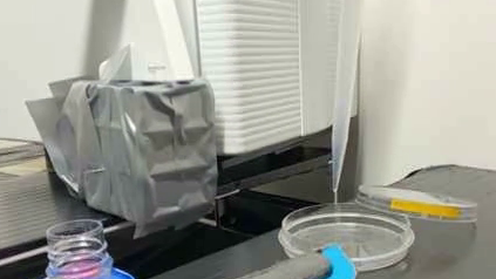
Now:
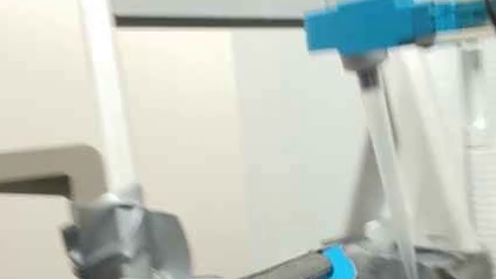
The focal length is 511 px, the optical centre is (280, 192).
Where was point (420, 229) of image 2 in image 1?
[142, 62]
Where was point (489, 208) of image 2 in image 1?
[213, 43]
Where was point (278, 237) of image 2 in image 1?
[13, 89]
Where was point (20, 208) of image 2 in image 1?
out of view
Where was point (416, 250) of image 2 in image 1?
[138, 83]
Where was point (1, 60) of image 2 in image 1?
out of view
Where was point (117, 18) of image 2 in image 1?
out of view
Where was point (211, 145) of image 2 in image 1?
out of view
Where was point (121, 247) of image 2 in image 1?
out of view
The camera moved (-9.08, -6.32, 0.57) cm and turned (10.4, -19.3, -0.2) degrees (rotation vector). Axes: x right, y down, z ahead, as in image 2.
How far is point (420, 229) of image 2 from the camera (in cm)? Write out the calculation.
Same point in image 1: (142, 62)
Lens distortion: small
Without the rotation = (142, 62) rotated by (-10.4, 19.3, 0.2) degrees = (319, 161)
Disparity in x = 319 - 420 = -101 px
Pixels from centre = 319 - 280 = 39 px
Depth = (focal length * move right - pixels from centre * move ahead) / disparity = (511 * (-9.08) - 39 * 0.57) / (-101) = (-4639.88 - 22.23) / (-101) = -4662.11 / (-101) = 46.2 cm
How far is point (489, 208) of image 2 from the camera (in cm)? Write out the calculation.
Same point in image 1: (213, 43)
Lens distortion: small
Without the rotation = (213, 43) rotated by (-10.4, 19.3, 0.2) degrees = (387, 139)
Disparity in x = 387 - 489 = -102 px
Pixels from centre = 387 - 280 = 107 px
Depth = (focal length * move right - pixels from centre * move ahead) / disparity = (511 * (-9.08) - 107 * 0.57) / (-102) = (-4639.88 - 60.99) / (-102) = -4700.87 / (-102) = 46.1 cm
